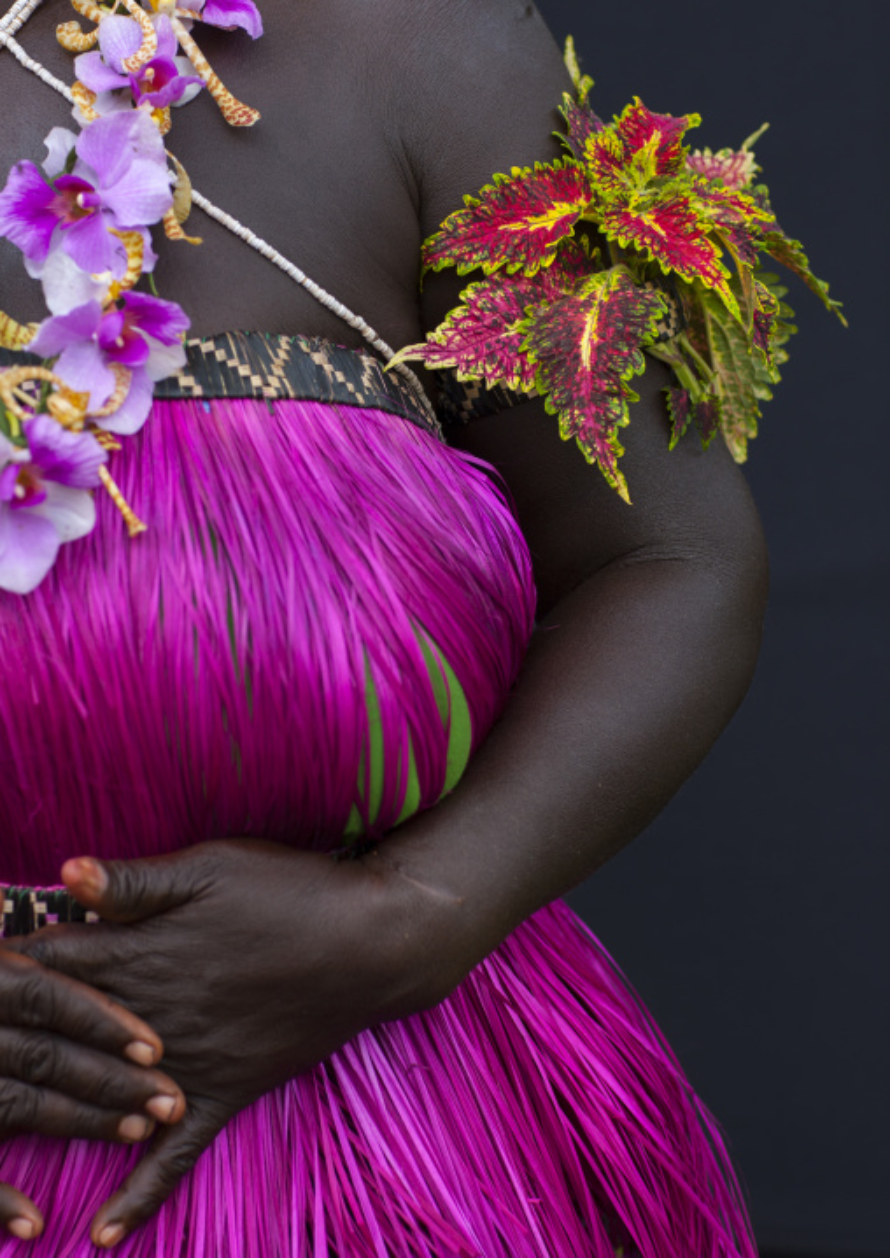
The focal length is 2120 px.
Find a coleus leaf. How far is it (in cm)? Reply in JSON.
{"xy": [594, 361], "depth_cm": 79.1}
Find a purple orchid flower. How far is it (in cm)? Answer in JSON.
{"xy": [121, 344], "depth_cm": 72.5}
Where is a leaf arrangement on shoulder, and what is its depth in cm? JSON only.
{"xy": [622, 281], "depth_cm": 81.0}
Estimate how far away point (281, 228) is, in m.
0.796
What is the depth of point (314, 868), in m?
0.730
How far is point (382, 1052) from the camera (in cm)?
77.0
